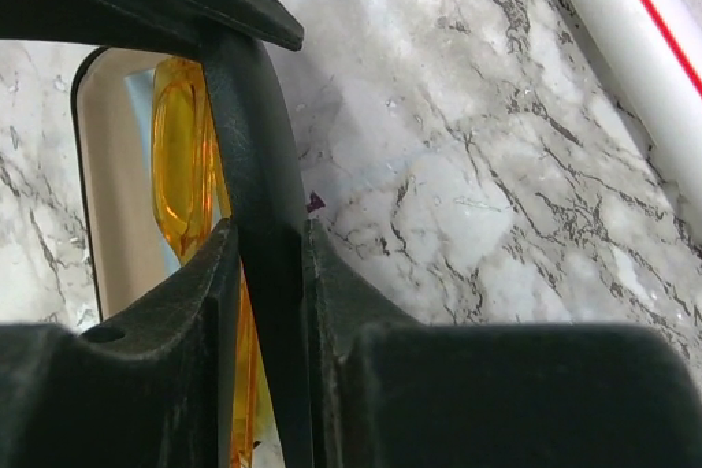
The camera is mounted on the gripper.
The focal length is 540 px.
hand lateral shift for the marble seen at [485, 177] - 7.2 cm to the right
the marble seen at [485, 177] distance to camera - 19.0 cm
